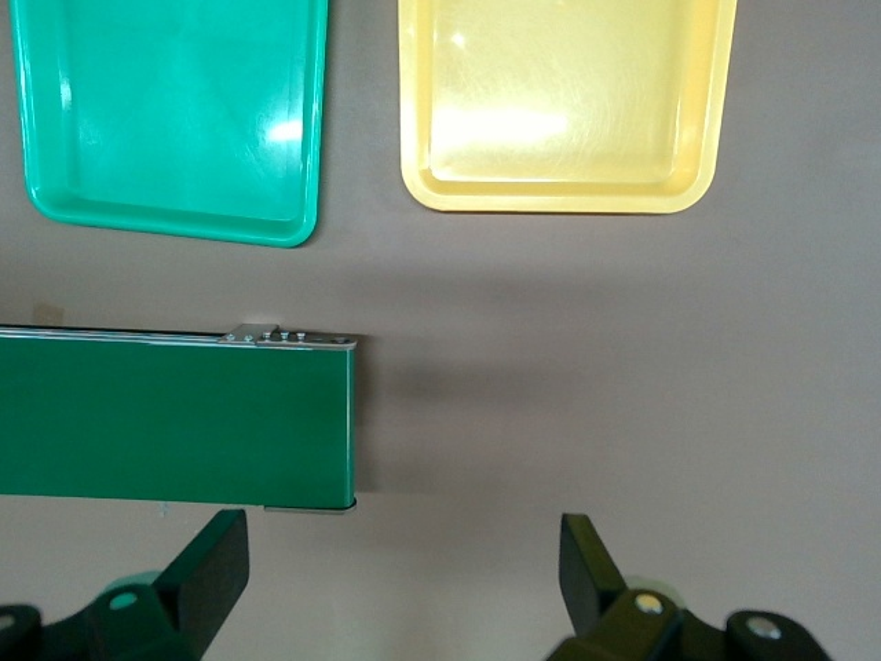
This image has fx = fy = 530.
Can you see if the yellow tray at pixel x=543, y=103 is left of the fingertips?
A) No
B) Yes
A
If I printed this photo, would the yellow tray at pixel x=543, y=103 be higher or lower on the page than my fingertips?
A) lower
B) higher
B
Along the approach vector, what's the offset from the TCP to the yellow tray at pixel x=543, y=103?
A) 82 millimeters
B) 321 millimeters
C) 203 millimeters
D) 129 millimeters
B
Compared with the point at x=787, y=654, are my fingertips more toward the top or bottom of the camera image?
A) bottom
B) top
B
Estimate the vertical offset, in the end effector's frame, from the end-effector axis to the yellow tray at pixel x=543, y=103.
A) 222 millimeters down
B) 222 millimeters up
B
